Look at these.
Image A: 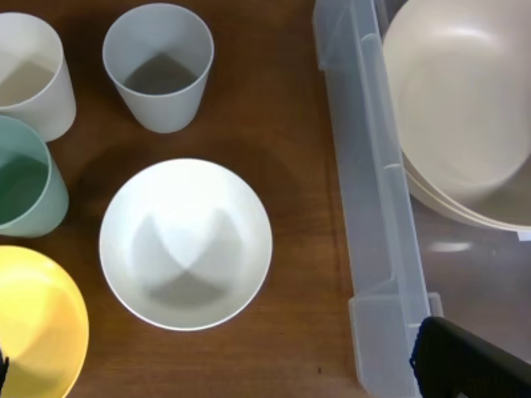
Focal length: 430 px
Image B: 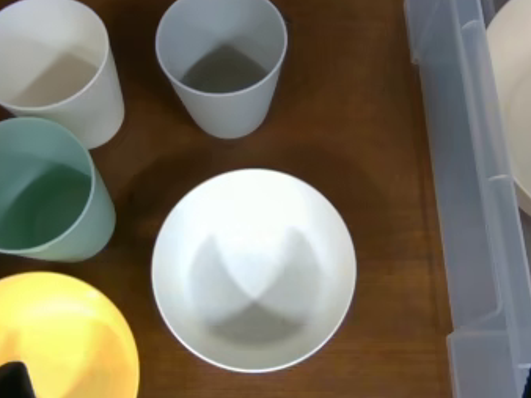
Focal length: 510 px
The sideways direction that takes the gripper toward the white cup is left.
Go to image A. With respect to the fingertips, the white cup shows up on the left side of the frame.
